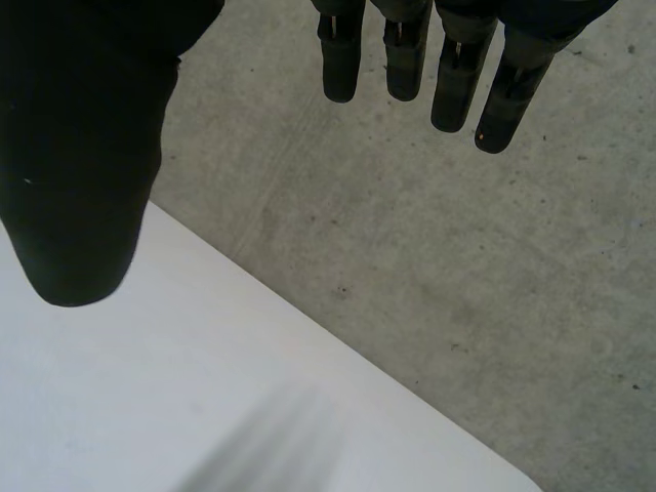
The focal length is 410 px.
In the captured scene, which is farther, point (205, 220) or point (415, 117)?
point (205, 220)

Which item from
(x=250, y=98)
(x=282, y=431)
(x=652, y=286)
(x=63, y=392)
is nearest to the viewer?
(x=63, y=392)

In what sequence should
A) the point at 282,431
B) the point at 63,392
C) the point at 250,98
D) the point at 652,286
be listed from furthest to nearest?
the point at 250,98 → the point at 652,286 → the point at 282,431 → the point at 63,392

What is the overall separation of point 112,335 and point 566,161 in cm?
63.0

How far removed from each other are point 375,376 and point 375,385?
0.03m

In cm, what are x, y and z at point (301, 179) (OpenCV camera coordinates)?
(-4.0, -11.0, 70.9)

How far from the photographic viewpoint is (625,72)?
0.55 m

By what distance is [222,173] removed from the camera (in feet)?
2.48

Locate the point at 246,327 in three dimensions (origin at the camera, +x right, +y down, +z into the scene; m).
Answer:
(-0.110, 0.119, 0.569)

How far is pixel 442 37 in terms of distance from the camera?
0.62m

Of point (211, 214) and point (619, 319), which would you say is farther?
point (211, 214)

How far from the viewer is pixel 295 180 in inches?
28.07

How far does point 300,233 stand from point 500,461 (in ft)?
1.59

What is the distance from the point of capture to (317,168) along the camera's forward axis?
699mm

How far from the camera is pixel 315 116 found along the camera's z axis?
69.2 cm

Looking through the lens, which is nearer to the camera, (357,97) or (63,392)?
(63,392)

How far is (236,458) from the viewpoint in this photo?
0.36 metres

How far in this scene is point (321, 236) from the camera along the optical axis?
70.6cm

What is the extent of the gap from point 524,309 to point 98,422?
569mm

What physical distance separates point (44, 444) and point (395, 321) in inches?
19.93

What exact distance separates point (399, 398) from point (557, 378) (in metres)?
0.24

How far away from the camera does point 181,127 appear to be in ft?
2.54

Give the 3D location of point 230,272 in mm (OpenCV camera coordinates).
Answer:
(-166, 52, 710)
